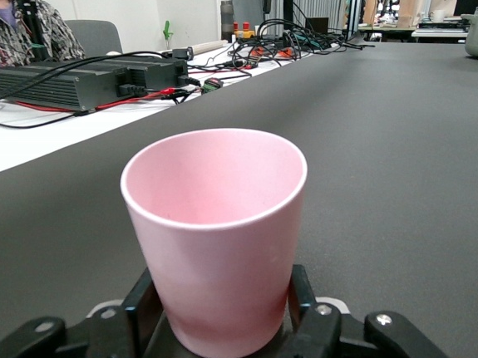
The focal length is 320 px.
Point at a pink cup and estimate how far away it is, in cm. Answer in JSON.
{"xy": [214, 197], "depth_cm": 15.9}
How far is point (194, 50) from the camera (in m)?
1.243
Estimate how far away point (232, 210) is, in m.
0.162
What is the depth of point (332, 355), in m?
0.084
